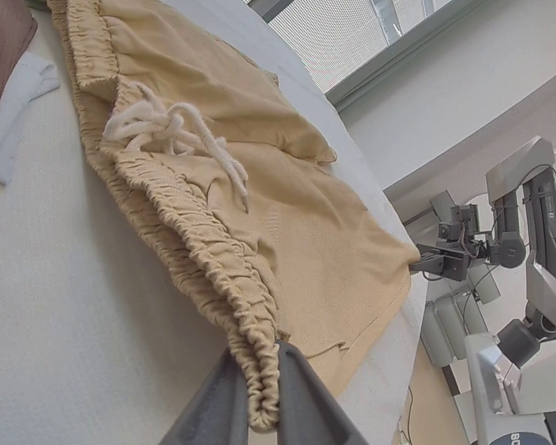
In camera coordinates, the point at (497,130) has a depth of 192.6 cm.
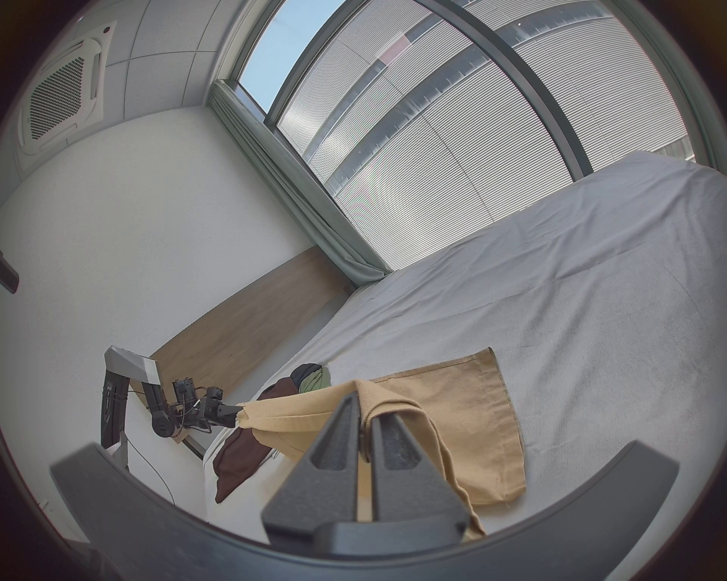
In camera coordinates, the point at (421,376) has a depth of 33.4 cm.
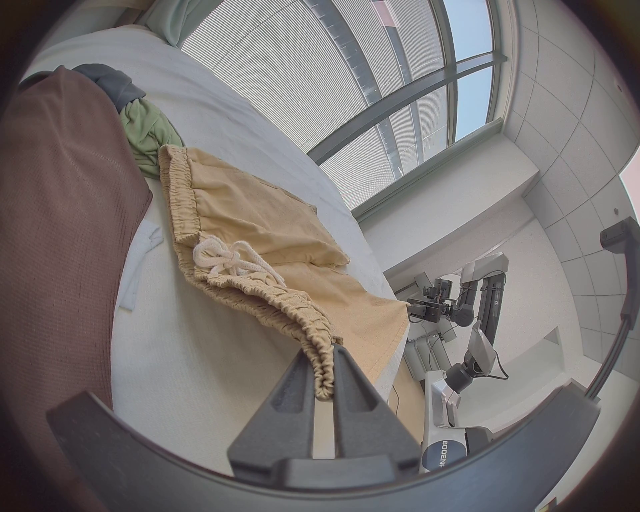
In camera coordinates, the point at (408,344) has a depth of 223.3 cm.
